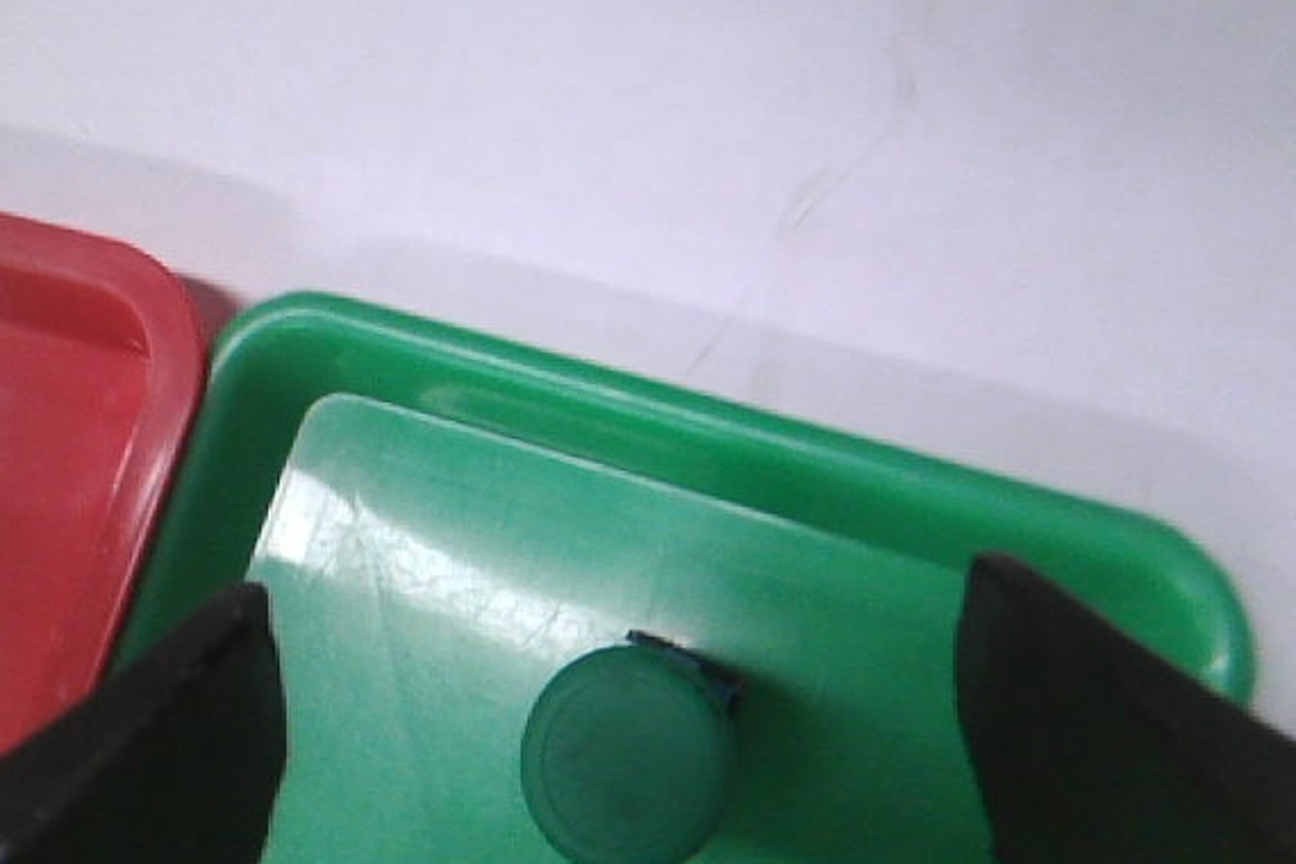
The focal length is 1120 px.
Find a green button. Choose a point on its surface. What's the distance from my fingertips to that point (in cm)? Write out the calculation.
Where the fingertips would meet: at (635, 656), depth ≈ 11.7 cm
Green button: at (630, 733), depth ≈ 19.5 cm
Ahead = object depth - fingertip depth = 19.5 - 11.7 = 7.8 cm
Right of the fingertips ≈ 0.1 cm
Down from the fingertips ≈ 3.5 cm
Distance = sqrt(ahead^2 + right^2 + down^2) = sqrt(7.8^2 + 0.1^2 + 3.5^2) = 8.5 cm
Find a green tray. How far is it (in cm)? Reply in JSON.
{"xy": [460, 510], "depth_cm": 28.7}
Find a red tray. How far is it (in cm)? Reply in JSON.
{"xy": [46, 353], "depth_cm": 30.9}
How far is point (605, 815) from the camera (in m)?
0.193
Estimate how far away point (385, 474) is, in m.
0.291
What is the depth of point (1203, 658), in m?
0.237
